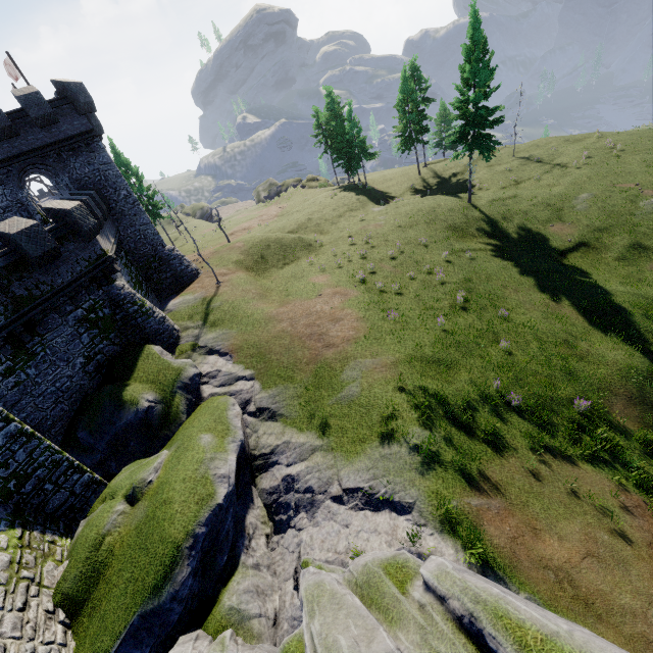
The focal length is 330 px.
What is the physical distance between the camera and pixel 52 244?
1648 cm

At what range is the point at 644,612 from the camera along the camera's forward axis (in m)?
8.51

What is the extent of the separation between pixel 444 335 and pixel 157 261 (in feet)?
81.6

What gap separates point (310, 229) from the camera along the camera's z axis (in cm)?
3816

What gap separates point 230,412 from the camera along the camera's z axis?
16438 millimetres

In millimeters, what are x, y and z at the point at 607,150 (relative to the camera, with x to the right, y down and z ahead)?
(30429, -19052, 35344)

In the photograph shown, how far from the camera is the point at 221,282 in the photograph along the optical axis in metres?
28.0

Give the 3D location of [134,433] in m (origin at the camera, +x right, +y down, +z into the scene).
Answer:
(-10.24, 5.68, 17.39)

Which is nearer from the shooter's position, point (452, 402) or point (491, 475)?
point (491, 475)

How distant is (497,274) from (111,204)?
3071 centimetres

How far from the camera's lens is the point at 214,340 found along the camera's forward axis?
21.9 meters

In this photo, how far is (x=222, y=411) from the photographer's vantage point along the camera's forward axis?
53.4 feet

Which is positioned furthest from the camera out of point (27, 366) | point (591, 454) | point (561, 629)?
point (27, 366)

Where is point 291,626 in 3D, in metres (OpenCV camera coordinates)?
(-1.03, 8.75, 9.51)

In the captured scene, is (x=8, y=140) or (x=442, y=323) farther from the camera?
(x=8, y=140)

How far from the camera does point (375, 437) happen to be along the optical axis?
12984 mm

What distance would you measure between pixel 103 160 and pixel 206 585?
2879 cm

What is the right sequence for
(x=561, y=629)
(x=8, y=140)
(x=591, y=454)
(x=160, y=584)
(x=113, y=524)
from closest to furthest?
1. (x=561, y=629)
2. (x=160, y=584)
3. (x=113, y=524)
4. (x=591, y=454)
5. (x=8, y=140)

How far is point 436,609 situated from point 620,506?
11.2 meters

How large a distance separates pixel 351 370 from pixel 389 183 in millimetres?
42206

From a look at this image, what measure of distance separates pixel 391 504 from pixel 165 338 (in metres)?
18.1

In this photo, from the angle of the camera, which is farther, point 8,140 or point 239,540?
point 8,140

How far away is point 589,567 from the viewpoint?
9461mm
